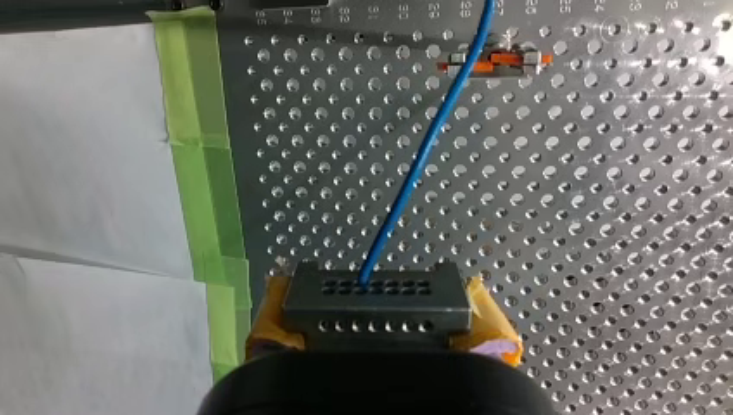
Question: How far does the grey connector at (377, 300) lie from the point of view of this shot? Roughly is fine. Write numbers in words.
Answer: Eleven centimetres

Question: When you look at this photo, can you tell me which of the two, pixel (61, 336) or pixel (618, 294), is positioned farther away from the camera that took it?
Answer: Pixel (61, 336)

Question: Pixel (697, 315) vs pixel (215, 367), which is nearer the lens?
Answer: Pixel (697, 315)

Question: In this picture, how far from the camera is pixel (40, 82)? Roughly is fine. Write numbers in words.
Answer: Forty-two centimetres

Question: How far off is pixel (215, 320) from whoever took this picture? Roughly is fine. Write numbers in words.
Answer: Forty-six centimetres

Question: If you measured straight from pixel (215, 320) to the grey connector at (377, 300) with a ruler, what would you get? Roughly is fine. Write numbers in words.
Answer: Thirty-eight centimetres

